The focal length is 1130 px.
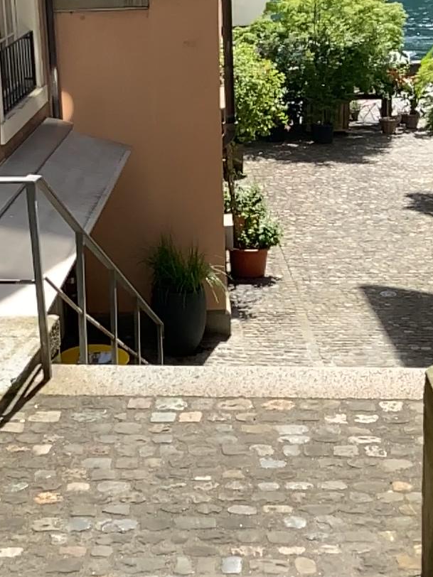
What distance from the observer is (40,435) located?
169 inches

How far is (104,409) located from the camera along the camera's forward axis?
4.50 metres

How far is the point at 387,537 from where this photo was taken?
3.63 metres

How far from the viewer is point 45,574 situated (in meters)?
3.47

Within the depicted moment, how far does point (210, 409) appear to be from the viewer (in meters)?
4.51

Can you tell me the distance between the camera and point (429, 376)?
3092 mm

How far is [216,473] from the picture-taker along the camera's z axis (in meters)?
4.03
